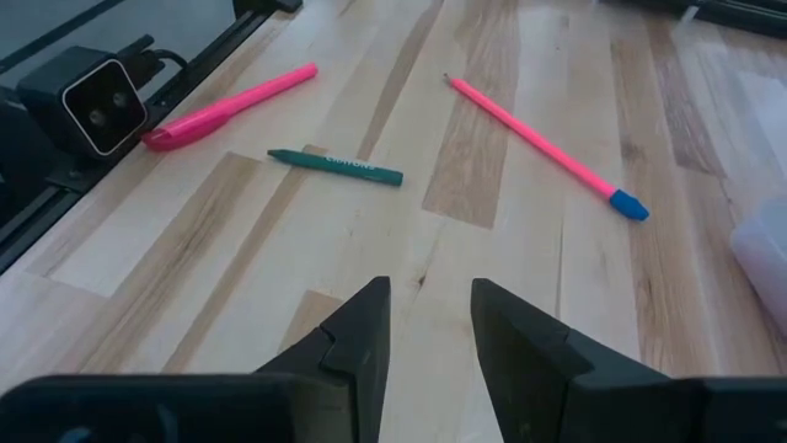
hand-frame displacement to the pink marker seen at (192, 127) = 14.2 centimetres to the left / 2.4 centimetres up / 16.8 centimetres forward
left or right from the fingertips to the green pen = left
fingertip approach offset of the pink pencil seen at (624, 202) = 15.9 centimetres
lateral correction for the pink pencil seen at (624, 202) = right
